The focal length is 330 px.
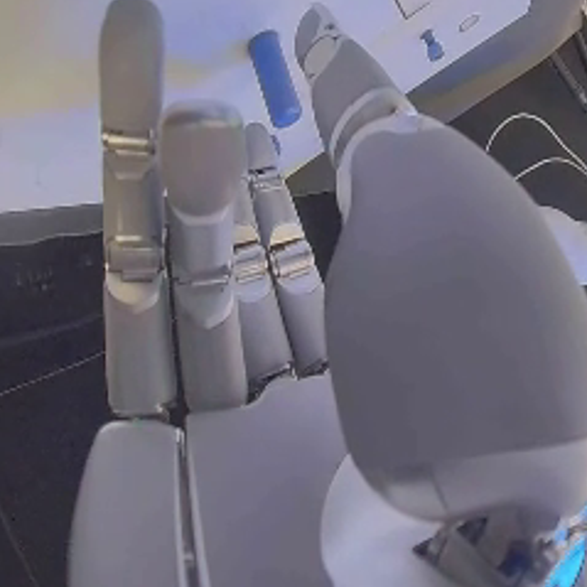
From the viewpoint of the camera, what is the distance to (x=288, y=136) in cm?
31.3

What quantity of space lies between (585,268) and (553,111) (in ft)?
1.349

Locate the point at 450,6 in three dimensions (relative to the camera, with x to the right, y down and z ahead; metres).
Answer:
(0.113, -0.165, 0.181)

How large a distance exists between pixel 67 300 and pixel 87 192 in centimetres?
62.7

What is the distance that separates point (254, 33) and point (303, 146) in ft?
0.715

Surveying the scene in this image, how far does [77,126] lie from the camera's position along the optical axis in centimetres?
16.0

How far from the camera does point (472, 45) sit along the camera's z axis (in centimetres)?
27.4

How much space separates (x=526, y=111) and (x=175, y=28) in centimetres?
76.8

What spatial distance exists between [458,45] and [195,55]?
258 millimetres

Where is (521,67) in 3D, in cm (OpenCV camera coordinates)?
(45.1, -33.9, 47.6)

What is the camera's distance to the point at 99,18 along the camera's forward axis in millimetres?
105

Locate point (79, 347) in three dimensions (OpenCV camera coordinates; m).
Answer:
(-0.504, 0.128, 0.728)

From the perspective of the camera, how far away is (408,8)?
0.144m

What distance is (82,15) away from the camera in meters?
0.098

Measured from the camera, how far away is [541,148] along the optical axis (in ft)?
1.891

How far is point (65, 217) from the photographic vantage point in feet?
0.876

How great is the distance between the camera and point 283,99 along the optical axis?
0.140 m
